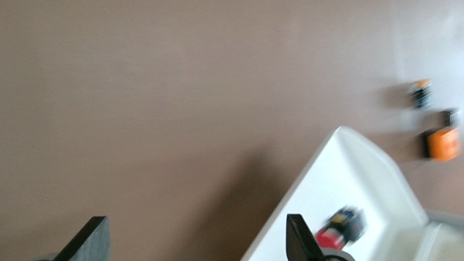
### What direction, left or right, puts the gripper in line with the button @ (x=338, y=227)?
right

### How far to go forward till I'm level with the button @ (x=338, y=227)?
0.238m

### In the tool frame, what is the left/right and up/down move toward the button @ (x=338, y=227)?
right: 0.176m, then down: 0.124m

